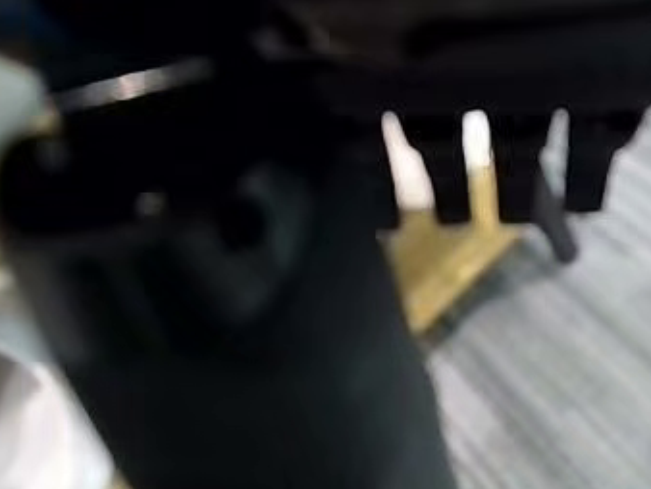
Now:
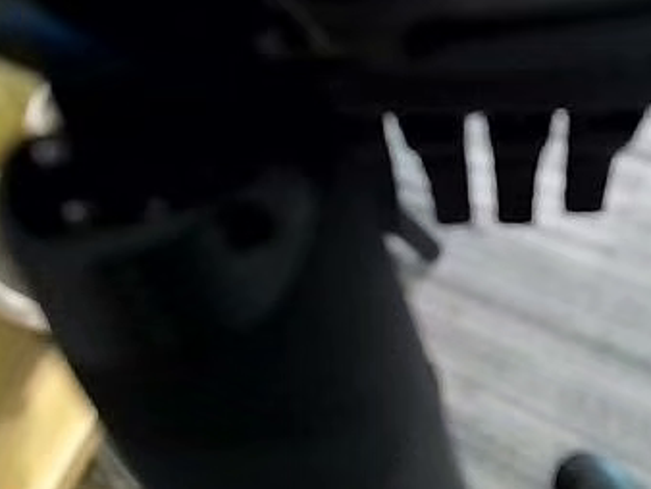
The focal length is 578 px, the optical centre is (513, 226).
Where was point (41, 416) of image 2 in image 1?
hidden
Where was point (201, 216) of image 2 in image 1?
on the gripper
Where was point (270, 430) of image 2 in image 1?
on the gripper
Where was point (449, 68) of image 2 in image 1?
on the gripper
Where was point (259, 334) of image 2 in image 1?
on the gripper
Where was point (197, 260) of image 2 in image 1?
on the gripper
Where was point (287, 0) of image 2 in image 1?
on the gripper
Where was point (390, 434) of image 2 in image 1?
on the gripper
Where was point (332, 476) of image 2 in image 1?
on the gripper
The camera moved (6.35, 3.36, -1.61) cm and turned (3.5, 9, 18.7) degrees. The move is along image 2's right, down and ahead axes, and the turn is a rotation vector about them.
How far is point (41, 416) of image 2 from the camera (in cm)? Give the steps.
Match in image 1: hidden, so can't triangulate
Estimated depth ≈ 39.2 cm
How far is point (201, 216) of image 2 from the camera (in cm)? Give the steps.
Match in image 1: it moves with the camera, so can't triangulate
Estimated depth ≈ 6.4 cm
